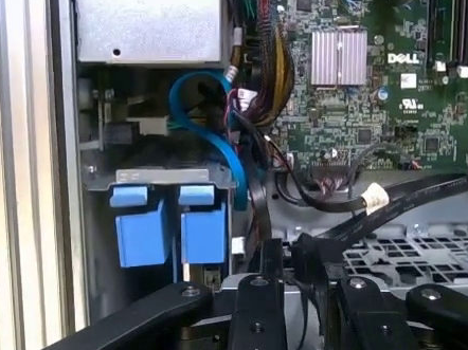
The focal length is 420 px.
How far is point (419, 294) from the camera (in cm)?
11.1
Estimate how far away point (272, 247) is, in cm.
16.0
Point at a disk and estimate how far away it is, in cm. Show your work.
Position in the image: (155, 227)
Edge pixels: (117, 237), (165, 232)
Apparent span = √((165 − 117)² + (237 − 232)²) = 48 px
Physical span ≈ 2.2 cm
Distance = focal length × physical span / apparent span = 420 × 2.2 / 48 = 19.3 cm
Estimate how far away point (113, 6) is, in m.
0.18
